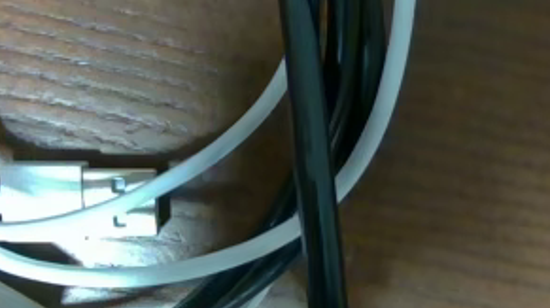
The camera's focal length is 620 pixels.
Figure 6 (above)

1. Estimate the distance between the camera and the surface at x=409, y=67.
111 mm.
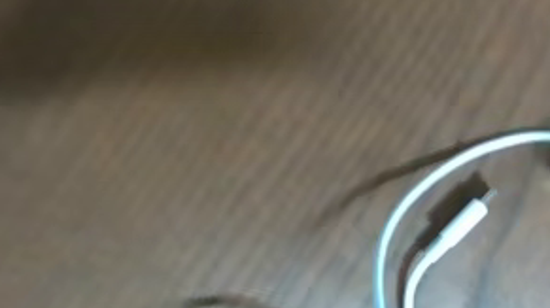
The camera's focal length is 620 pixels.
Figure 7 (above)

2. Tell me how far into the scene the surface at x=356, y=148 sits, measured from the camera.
194 mm.
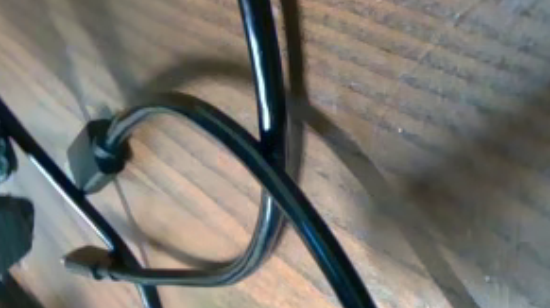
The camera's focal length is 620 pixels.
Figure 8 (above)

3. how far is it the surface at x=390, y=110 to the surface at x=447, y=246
21 mm.
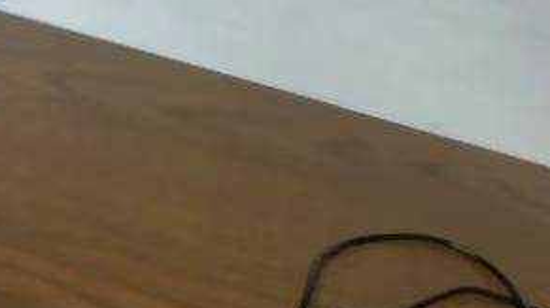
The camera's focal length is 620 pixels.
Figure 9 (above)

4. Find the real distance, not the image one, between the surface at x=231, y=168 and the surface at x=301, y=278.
124 mm.
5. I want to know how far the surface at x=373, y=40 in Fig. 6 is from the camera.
102 mm.
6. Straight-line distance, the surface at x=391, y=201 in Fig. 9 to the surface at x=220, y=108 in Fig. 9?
176 mm.
